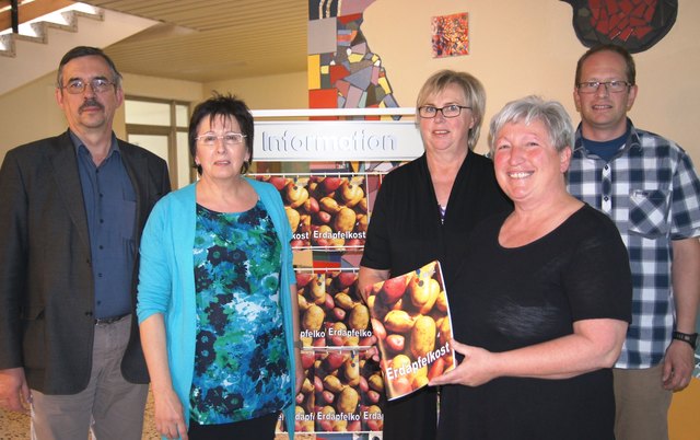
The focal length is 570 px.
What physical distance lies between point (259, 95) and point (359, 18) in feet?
30.8

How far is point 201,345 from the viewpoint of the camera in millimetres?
1735

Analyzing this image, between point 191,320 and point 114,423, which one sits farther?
point 114,423

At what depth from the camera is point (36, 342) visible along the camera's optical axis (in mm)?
1947

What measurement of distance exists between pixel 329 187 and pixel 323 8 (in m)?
1.34

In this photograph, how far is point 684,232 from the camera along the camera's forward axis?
214cm

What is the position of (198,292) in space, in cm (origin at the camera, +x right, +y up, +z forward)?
(-46, -22, 173)

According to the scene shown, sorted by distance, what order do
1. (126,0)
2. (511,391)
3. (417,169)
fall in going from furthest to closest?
(126,0) > (417,169) > (511,391)

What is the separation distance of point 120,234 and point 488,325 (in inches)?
52.7

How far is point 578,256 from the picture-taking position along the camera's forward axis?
128 cm

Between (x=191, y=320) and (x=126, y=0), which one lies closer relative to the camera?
(x=191, y=320)

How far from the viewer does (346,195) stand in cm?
267

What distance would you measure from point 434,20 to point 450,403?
94.7 inches

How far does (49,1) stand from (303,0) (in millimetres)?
3097

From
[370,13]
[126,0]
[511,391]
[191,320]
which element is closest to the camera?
[511,391]

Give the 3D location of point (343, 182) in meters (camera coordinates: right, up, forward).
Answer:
(-0.03, 0.18, 2.67)

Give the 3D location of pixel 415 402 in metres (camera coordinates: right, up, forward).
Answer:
(0.22, -0.62, 1.91)

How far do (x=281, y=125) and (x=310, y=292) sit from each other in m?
0.80

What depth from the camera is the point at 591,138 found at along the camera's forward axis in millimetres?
2221

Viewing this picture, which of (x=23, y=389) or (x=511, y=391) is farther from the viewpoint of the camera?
(x=23, y=389)

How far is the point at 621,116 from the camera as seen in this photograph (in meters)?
2.16

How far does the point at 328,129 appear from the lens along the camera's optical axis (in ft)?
8.63

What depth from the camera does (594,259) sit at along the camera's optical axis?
126 cm
